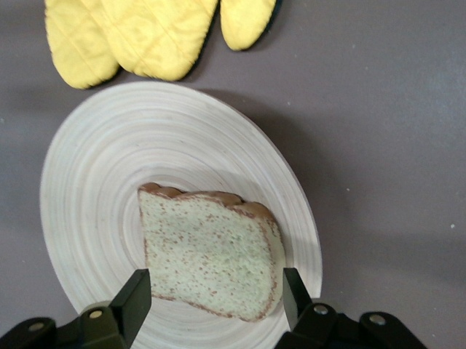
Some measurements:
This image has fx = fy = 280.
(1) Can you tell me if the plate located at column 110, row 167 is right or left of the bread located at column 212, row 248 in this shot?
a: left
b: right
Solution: a
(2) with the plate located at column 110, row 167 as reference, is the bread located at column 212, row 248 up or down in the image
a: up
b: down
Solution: b
